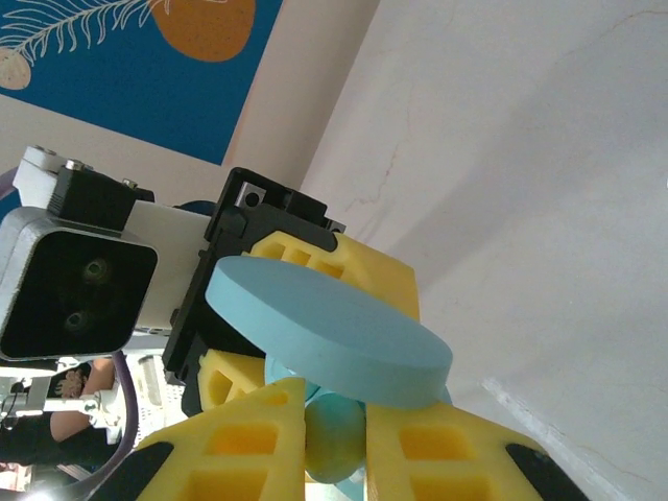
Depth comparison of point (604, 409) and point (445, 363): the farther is point (604, 409).
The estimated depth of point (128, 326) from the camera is 139 mm.
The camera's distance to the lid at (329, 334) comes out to 71 mm.
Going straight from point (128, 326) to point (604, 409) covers 350 mm.
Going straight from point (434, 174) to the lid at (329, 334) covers 458 mm.
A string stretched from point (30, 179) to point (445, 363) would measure 149 mm.
